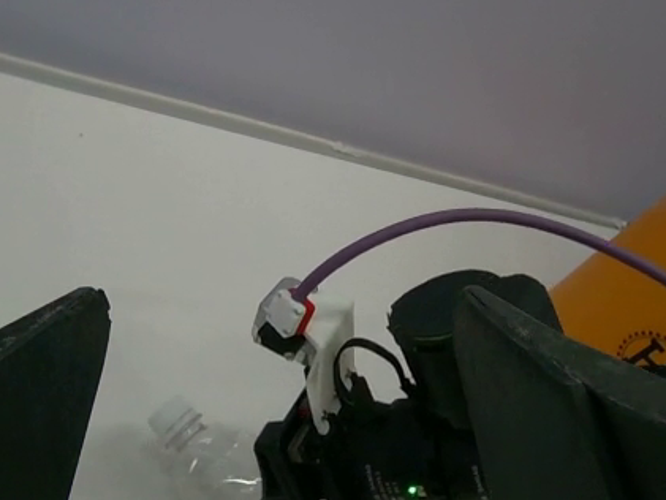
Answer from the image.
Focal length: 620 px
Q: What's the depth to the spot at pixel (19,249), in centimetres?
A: 49.6 cm
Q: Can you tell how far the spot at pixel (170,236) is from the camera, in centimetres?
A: 57.5 cm
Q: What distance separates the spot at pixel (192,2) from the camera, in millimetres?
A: 633 mm
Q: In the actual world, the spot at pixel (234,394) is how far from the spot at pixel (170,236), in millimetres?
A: 165 mm
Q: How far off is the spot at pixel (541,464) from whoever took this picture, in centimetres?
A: 9.9 cm
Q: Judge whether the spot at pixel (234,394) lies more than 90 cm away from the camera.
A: no
